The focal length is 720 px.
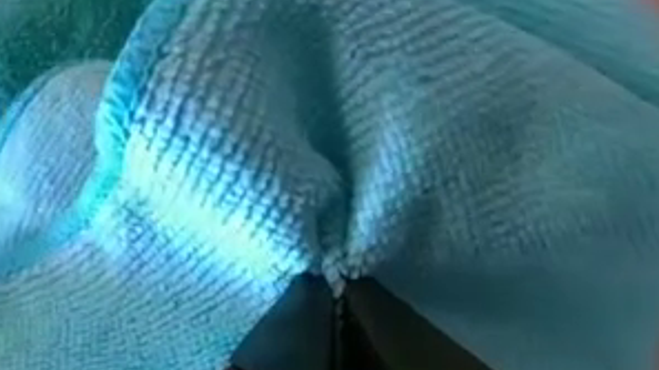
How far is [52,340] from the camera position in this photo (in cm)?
11.1

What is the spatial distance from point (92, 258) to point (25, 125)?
0.03m

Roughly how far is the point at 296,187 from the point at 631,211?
1.92 inches

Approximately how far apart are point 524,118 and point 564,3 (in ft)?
0.07

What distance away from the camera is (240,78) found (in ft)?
0.33

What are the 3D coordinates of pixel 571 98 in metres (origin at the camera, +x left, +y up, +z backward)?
(-0.034, 0.012, -0.106)

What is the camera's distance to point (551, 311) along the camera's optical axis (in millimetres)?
113

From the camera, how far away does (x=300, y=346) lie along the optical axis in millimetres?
80

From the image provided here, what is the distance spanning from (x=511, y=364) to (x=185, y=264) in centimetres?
5.3

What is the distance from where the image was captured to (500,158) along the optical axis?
0.10 m

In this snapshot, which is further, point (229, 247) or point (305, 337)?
point (229, 247)

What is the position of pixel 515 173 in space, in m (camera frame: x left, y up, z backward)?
(-0.026, 0.002, -0.105)

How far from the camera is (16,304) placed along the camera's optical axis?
0.371 feet

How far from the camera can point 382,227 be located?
101 mm

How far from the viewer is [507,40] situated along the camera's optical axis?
0.345 feet

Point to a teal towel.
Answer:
(402, 136)

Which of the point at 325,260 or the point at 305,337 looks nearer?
the point at 305,337
